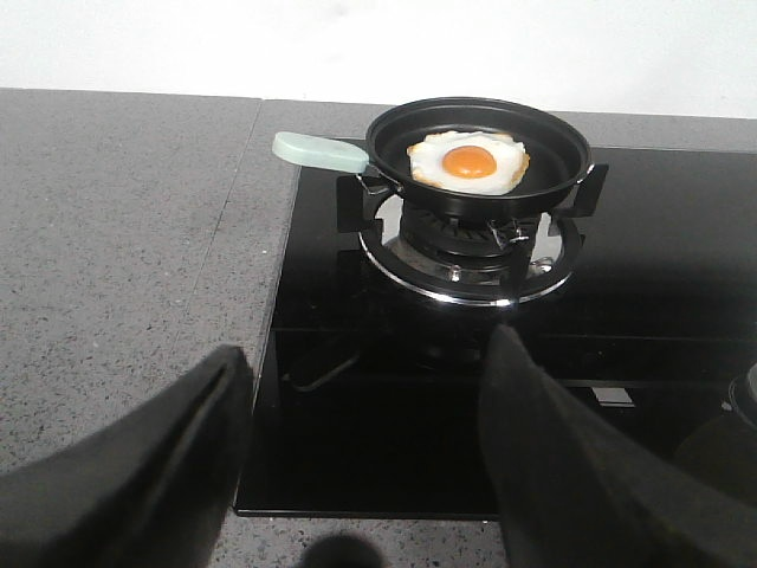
**Next: the pale green handle or the pan, which is closer to the camera?**
The pale green handle is closest.

**How long is the pale green handle from one end to the other? I need it in centimeters.**
About 6.4 centimeters.

**Does the pale green handle measure less than 1 centimeter from side to side? Write 1 for yes and 0 for no.**
0

